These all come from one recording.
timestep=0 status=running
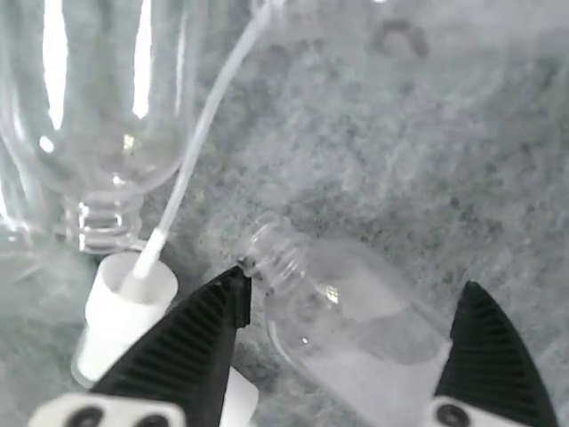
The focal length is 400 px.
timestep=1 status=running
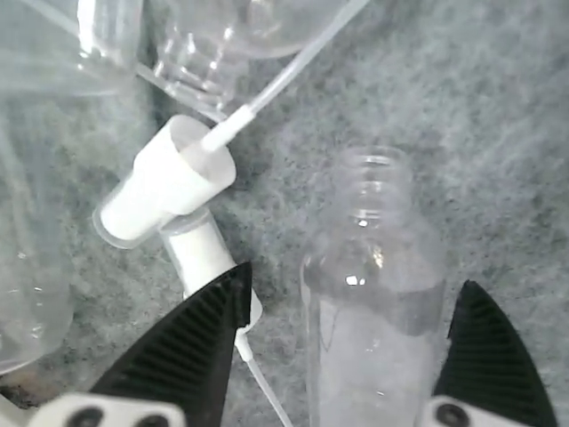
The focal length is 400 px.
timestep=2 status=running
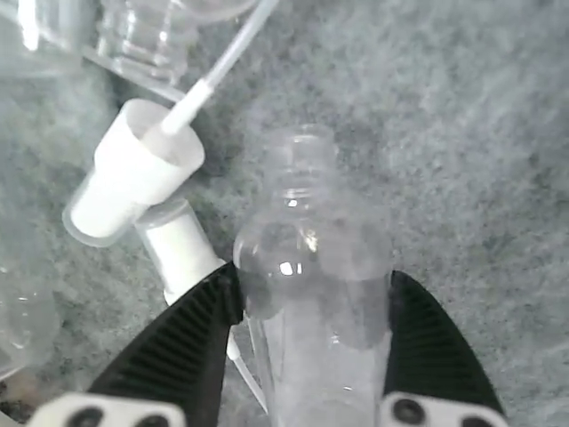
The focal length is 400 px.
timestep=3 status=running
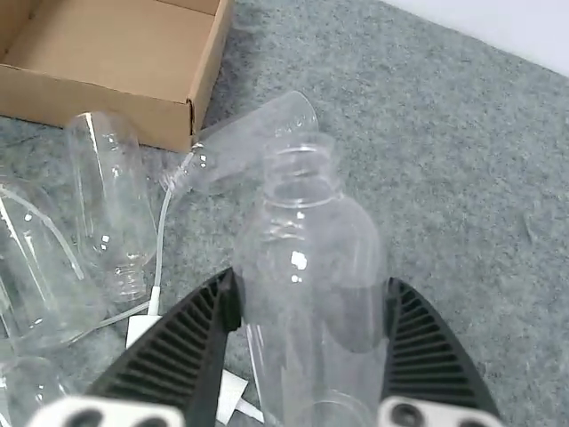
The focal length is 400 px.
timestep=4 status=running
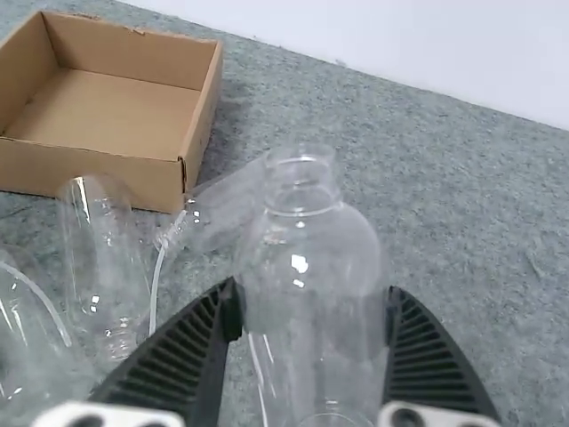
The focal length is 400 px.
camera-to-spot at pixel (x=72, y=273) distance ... 23.9 centimetres
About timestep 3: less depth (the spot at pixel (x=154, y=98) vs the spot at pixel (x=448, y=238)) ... the spot at pixel (x=154, y=98)
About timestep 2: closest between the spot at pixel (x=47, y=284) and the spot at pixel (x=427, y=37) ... the spot at pixel (x=427, y=37)
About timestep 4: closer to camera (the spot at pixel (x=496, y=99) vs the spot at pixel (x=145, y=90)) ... the spot at pixel (x=145, y=90)
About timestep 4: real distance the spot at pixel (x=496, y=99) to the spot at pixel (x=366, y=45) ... 15.9 centimetres
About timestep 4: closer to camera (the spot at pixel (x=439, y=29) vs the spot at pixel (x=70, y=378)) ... the spot at pixel (x=70, y=378)
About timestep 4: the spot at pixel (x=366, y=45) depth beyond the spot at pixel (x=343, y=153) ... 7.9 centimetres
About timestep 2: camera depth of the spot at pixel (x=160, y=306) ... 14.7 centimetres
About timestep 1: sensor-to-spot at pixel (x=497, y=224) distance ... 12.9 centimetres
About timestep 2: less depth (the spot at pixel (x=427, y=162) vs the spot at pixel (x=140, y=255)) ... the spot at pixel (x=427, y=162)
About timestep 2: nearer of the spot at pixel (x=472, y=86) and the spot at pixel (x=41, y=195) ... the spot at pixel (x=472, y=86)
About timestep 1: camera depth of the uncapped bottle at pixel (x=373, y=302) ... 14.1 centimetres
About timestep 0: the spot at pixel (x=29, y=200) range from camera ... 12.3 centimetres
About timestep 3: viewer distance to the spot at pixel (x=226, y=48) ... 33.9 centimetres
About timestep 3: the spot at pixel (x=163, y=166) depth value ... 27.3 centimetres
